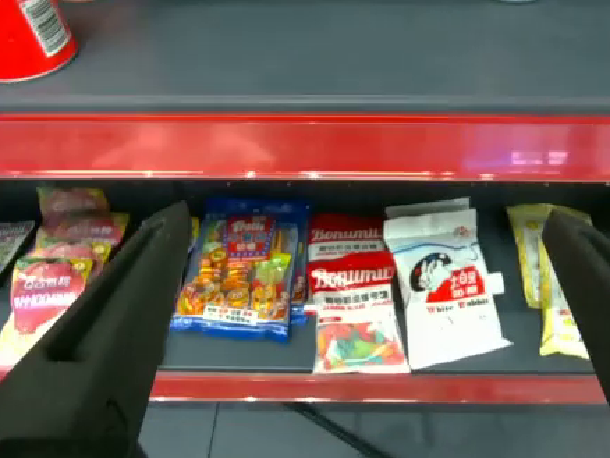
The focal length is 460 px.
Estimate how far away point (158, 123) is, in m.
0.276
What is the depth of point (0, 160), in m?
0.289
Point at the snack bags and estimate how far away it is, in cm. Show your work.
Position in the image: (351, 287)
Edge pixels: (355, 253), (361, 371)
Span in the image = √((361 − 355)² + (371 − 253)²) = 118 px
Physical span ≈ 16.5 cm
Distance from the camera = focal length × physical span / span in the image = 460 × 16.5 / 118 = 64.3 cm
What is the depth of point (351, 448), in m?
0.917
